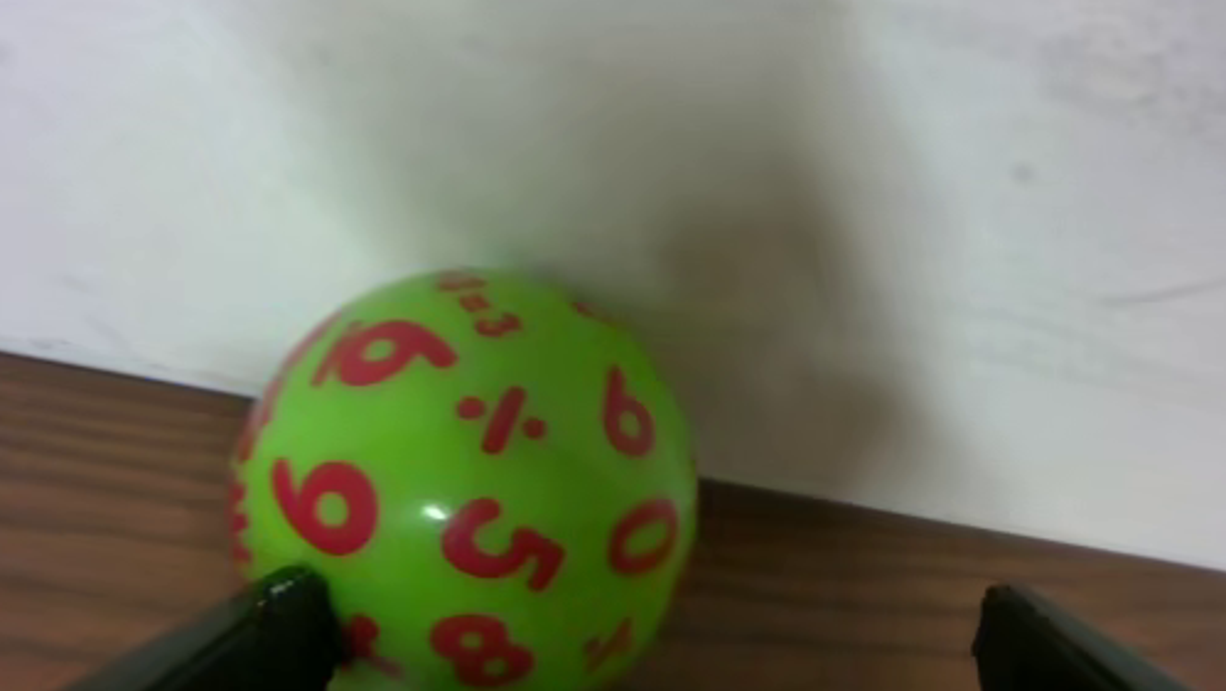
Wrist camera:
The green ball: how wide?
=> 5.1cm.
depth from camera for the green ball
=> 9.2cm.
